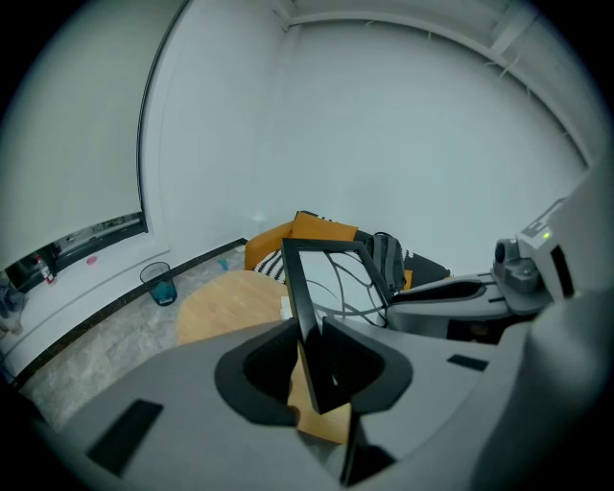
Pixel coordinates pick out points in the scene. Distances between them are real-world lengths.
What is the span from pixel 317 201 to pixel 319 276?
4.097 ft

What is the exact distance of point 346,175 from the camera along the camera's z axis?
3.687 feet

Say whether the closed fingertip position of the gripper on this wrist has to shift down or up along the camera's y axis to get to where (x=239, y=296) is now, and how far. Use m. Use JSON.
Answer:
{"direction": "down", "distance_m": 0.178}

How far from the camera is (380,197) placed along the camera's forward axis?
107.9 cm

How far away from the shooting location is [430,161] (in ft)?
2.710

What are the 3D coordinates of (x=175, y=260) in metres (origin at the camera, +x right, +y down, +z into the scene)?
(-1.150, 0.127, 1.002)

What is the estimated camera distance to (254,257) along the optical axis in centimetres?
90.2

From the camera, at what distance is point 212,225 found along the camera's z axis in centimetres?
125.5

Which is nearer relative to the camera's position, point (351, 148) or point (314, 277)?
point (314, 277)

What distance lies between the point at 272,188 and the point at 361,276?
1.475m

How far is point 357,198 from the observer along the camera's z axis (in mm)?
1158

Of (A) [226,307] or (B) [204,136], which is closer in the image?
(A) [226,307]

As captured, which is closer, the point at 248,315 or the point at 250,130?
the point at 248,315

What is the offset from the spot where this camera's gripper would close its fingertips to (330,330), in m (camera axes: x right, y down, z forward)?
(0.009, 0.008, -0.014)

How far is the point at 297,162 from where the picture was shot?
4.060ft

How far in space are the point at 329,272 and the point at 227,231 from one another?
159.0 cm

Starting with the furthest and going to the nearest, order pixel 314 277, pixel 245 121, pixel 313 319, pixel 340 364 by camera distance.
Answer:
1. pixel 245 121
2. pixel 314 277
3. pixel 313 319
4. pixel 340 364

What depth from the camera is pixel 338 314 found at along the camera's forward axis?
123mm

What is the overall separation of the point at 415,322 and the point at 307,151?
1.411 meters

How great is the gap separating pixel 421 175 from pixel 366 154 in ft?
1.548

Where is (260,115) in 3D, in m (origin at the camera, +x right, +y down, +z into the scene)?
(-0.468, -1.312, 1.125)

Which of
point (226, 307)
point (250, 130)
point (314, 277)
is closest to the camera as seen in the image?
point (314, 277)

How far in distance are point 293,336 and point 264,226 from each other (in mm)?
1637

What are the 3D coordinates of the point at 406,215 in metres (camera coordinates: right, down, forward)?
(0.817, -0.252, 1.045)

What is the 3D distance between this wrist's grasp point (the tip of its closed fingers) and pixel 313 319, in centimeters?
0.9

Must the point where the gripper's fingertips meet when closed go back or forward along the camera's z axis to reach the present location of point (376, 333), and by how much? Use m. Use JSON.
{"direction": "back", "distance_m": 0.036}

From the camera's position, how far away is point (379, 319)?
126 mm
